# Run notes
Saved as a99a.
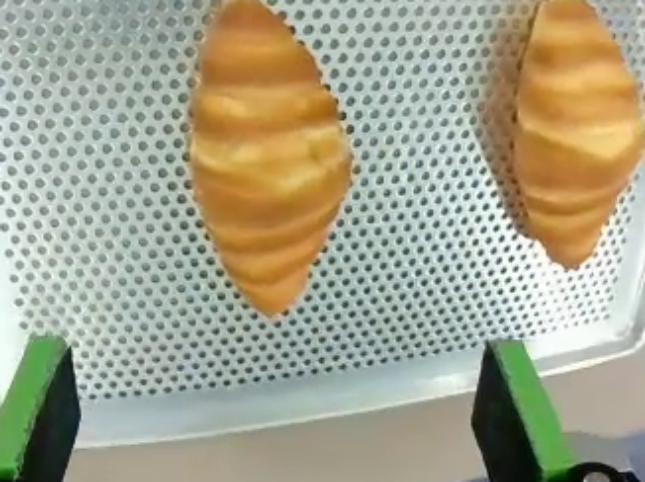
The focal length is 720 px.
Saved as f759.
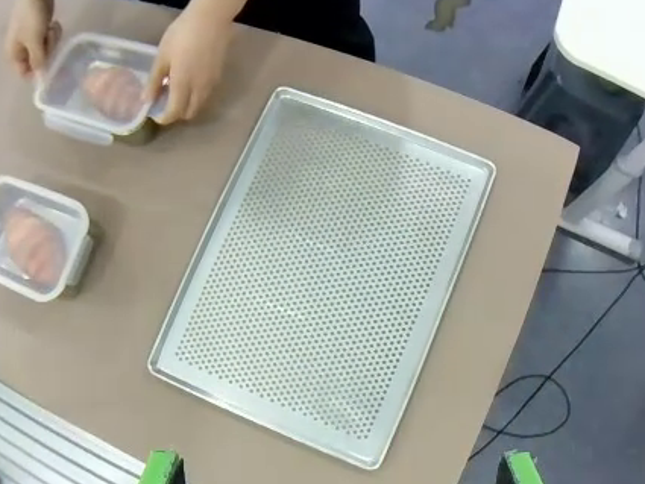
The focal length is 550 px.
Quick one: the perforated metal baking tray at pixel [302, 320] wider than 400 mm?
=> nope
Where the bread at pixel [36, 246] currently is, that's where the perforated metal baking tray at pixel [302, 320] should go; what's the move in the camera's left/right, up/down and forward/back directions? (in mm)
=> left: 360 mm / up: 98 mm / forward: 0 mm
